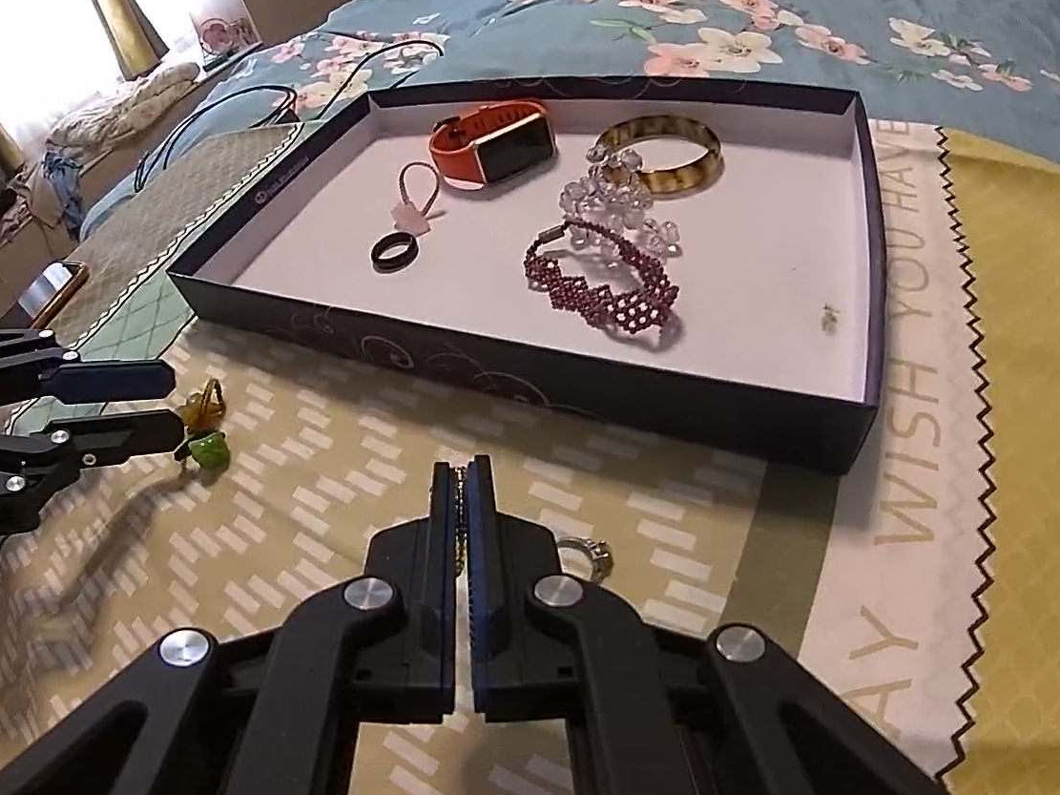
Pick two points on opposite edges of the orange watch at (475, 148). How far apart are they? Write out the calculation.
Actual size ≈ 6.2 cm
Edge pixels: (434, 164), (549, 122)
Size in the image = √((549 - 434)² + (164 - 122)²) = 122 px
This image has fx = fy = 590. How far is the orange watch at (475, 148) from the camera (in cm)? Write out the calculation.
Depth = focal length · actual size / size in the image = 590 · 6.2 / 122 = 30.0 cm
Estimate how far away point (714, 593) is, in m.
0.13
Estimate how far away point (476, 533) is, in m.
0.10
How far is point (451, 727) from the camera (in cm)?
12.4
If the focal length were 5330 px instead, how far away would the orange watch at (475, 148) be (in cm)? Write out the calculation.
Depth = focal length · actual size / size in the image = 5330 · 6.2 / 122 = 270.9 cm
